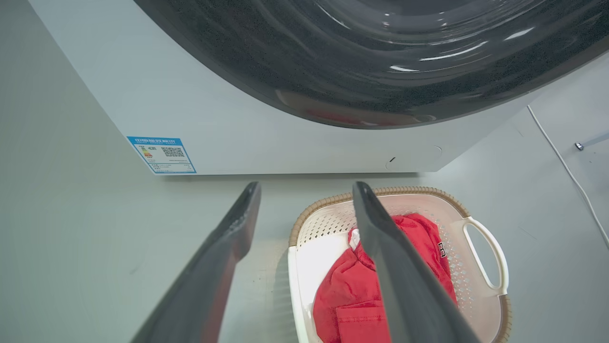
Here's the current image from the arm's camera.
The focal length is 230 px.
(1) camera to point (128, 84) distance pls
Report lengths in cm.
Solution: The z-distance from the camera to point (128, 84) is 22.9 cm.
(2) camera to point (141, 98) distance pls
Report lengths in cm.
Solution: The z-distance from the camera to point (141, 98) is 24.7 cm.
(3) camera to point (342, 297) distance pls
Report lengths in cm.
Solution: The z-distance from the camera to point (342, 297) is 35.2 cm.
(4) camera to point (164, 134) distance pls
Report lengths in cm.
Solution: The z-distance from the camera to point (164, 134) is 30.6 cm.
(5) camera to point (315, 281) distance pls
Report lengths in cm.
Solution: The z-distance from the camera to point (315, 281) is 39.2 cm.
